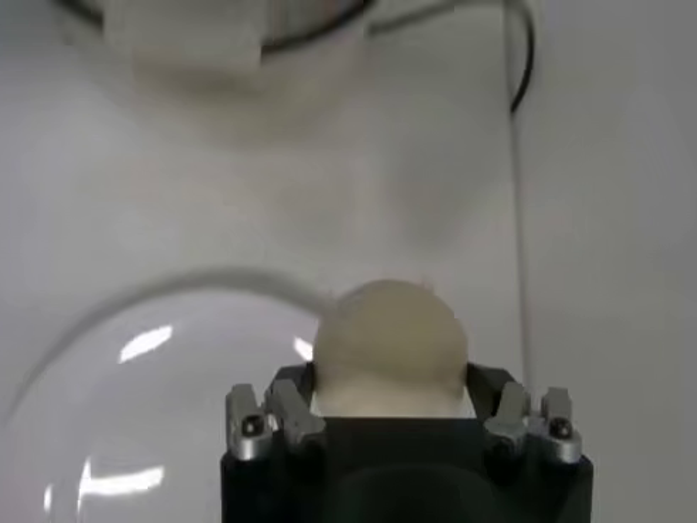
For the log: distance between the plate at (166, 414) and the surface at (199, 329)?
Straight line: 7 centimetres.

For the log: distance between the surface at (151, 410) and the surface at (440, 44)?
Straight line: 46 centimetres.

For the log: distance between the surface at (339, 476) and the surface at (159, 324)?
Straight line: 32 centimetres.

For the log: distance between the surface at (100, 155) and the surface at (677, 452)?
Straight line: 50 centimetres.

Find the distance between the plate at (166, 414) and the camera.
Roughly 39 centimetres.

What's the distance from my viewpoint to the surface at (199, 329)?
That's 40 centimetres.

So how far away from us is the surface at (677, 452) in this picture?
Depth: 27 centimetres.

